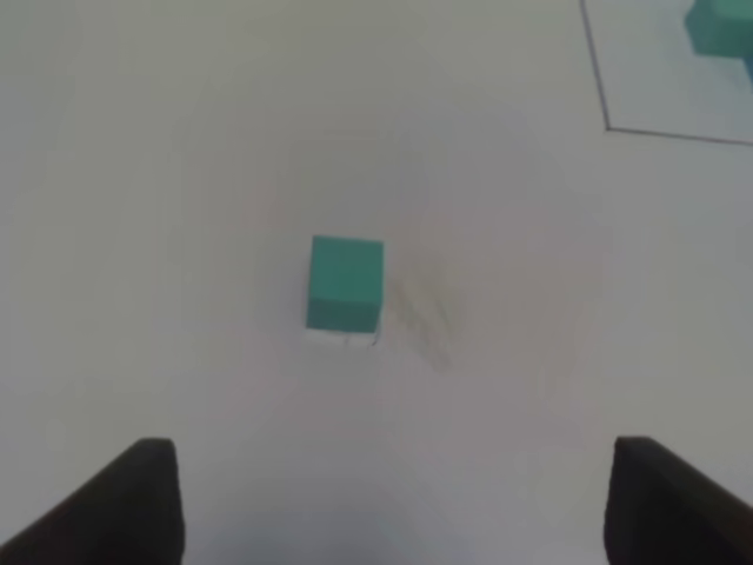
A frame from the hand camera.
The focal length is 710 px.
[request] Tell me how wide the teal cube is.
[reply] 39 mm
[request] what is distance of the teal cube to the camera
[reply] 380 mm
